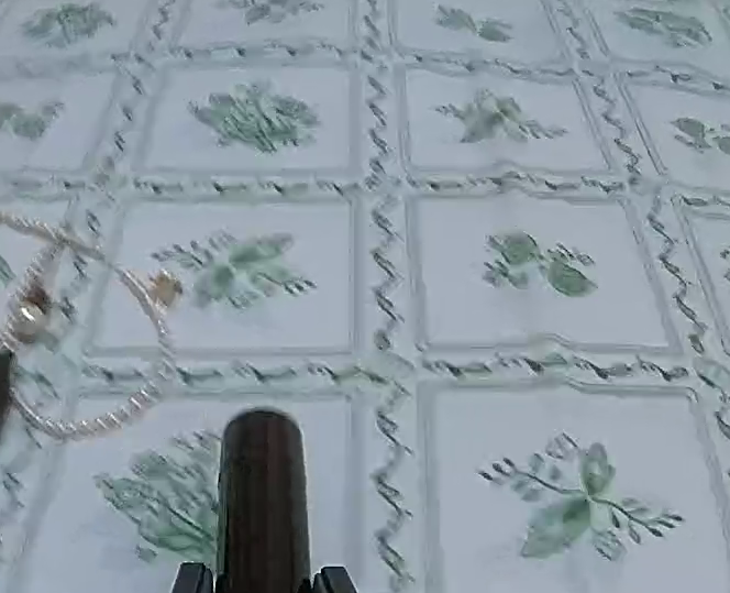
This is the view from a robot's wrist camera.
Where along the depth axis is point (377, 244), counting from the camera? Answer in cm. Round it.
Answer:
Its depth is about 27 centimeters.
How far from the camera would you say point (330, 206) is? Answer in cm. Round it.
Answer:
It's 28 centimeters away.
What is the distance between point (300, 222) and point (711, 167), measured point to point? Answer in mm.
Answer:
About 169 millimeters.
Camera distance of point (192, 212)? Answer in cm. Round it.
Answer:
Around 28 centimeters.
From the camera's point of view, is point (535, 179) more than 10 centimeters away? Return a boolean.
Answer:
true
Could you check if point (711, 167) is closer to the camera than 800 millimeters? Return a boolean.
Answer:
true
